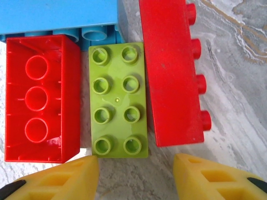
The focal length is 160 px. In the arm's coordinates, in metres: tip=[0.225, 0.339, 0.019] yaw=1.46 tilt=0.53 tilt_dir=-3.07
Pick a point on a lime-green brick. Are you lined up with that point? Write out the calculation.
Lime-green brick: pixel (119, 102)
Where the gripper would land: (136, 160)
Gap right in the image ≈ -0.008 m
Gap up in the image ≈ 0.034 m
Image right, in the arm's axes = (cos(yaw), sin(yaw)) = (cos(1.46), sin(1.46)) = (0.111, 0.994)
Image up, in the arm's axes = (-sin(yaw), cos(yaw)) = (-0.994, 0.111)
Move = gap right * image right + gap up * image up = -0.008 * (0.111, 0.994) + 0.034 * (-0.994, 0.111) = (-0.035, -0.004) m
Target = tip + move = (0.225, 0.339) + (-0.035, -0.004) = (0.190, 0.335) m
Length of the move = sqrt((-0.035)^2 + (-0.004)^2) = 0.035 m
Lined up (within 0.02 m)? 0.035 >= 0.02, so no
